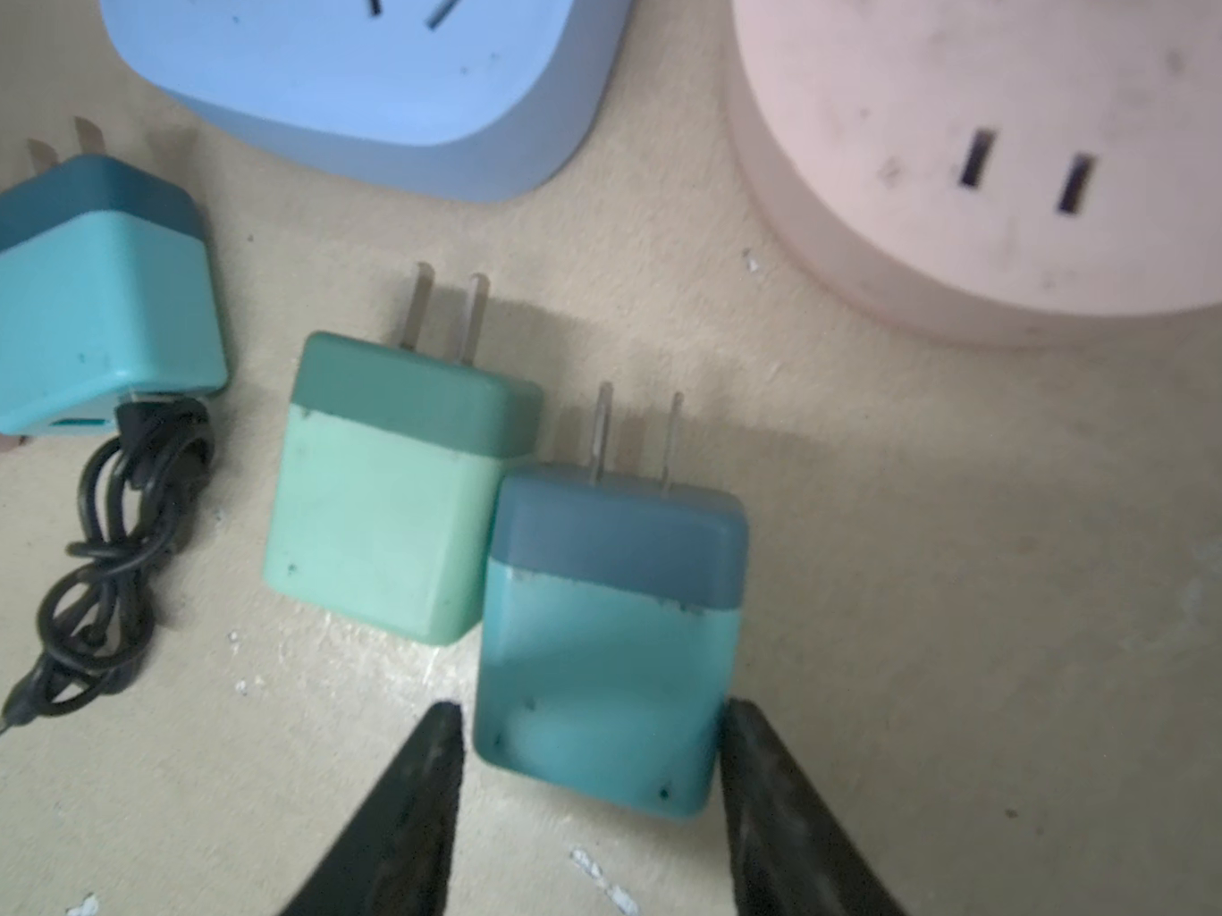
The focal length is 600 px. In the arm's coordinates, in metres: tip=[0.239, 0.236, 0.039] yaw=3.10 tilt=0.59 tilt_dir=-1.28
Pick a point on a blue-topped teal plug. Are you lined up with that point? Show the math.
Blue-topped teal plug: at (608, 616)
Going straight down, the gripper lands at: (585, 746)
Offset right in the image ≈ 0.004 m
Offset up in the image ≈ 0.019 m
Image right, in the arm's axes = (cos(yaw), sin(yaw)) = (cos(3.10), sin(3.10)) = (-0.999, 0.042)
Image up, in the arm's axes = (-sin(yaw), cos(yaw)) = (-0.042, -0.999)
Move = offset right × image right + offset up × image up = 0.004 × (-0.999, 0.042) + 0.019 × (-0.042, -0.999) = (-0.005, -0.019) m
Target = tip + move = (0.239, 0.236) + (-0.005, -0.019) = (0.234, 0.217) m
Length of the move = √((-0.005)² + (-0.019)²) = 0.01965 m
Lined up (within 0.02 m)? 0.01965 < 0.02, so yes
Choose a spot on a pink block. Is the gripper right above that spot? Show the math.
Pink block: at (1046, 106)
Going straight down, the gripper lands at: (585, 746)
Offset right in the image ≈ 0.066 m
Offset up in the image ≈ 0.086 m
Image right, in the arm's axes = (cos(yaw), sin(yaw)) = (cos(3.10), sin(3.10)) = (-0.999, 0.042)
Image up, in the arm's axes = (-sin(yaw), cos(yaw)) = (-0.042, -0.999)
Move = offset right × image right + offset up × image up = 0.066 × (-0.999, 0.042) + 0.086 × (-0.042, -0.999) = (-0.070, -0.083) m
Target = tip + move = (0.239, 0.236) + (-0.070, -0.083) = (0.169, 0.153) m
Length of the move = √((-0.070)² + (-0.083)²) = 0.109 m
Lined up (within 0.02 m)? 0.109 ≥ 0.02, so no
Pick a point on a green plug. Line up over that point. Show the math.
Green plug: at (384, 504)
Going straight down, the gripper lands at: (585, 746)
Offset right in the image ≈ -0.033 m
Offset up in the image ≈ 0.035 m
Image right, in the arm's axes = (cos(yaw), sin(yaw)) = (cos(3.10), sin(3.10)) = (-0.999, 0.042)
Image up, in the arm's axes = (-sin(yaw), cos(yaw)) = (-0.042, -0.999)
Move = offset right × image right + offset up × image up = -0.033 × (-0.999, 0.042) + 0.035 × (-0.042, -0.999) = (0.031, -0.036) m
Target = tip + move = (0.239, 0.236) + (0.031, -0.036) = (0.270, 0.200) m
Length of the move = √(0.031² + (-0.036)²) = 0.048 m
Lined up before the move (within 0.02 m)? 0.048 ≥ 0.02, so no
